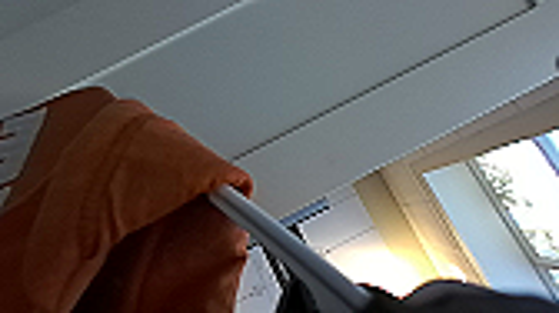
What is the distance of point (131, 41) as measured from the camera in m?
0.353

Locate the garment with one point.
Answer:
(118, 208)

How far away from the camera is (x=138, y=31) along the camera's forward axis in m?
0.353

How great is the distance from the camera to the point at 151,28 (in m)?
0.355

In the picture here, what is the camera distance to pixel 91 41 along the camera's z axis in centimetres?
35.1

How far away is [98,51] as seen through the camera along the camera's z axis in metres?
0.349

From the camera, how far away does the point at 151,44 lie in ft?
1.180

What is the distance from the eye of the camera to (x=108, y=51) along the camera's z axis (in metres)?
0.350
